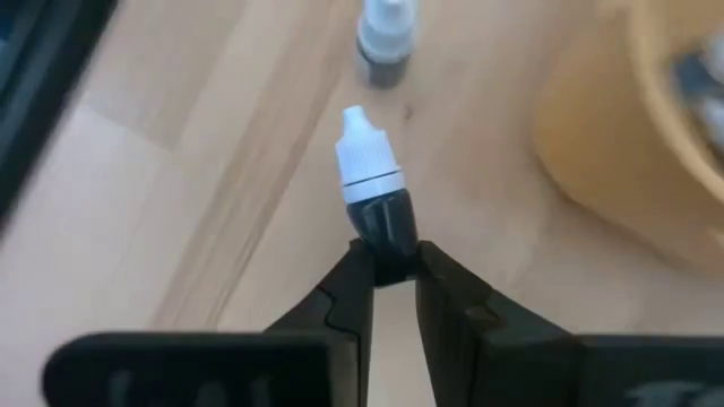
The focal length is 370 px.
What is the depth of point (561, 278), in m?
0.138
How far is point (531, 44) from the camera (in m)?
0.140
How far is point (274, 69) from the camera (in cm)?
14.3
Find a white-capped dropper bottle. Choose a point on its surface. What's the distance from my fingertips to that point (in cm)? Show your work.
Where the fingertips would meet: at (397, 265), depth ≈ 10.9 cm
White-capped dropper bottle: at (388, 18), depth ≈ 10.0 cm
Ahead = object depth − fingertip depth = 10.0 − 10.9 = -0.9 cm
Right of the fingertips ≈ -0.3 cm
Down from the fingertips ≈ -6.9 cm
Straight-line distance = √(ahead² + right² + down²) = √((-0.9)² + (-0.3)² + (-6.9)²) = 7.0 cm
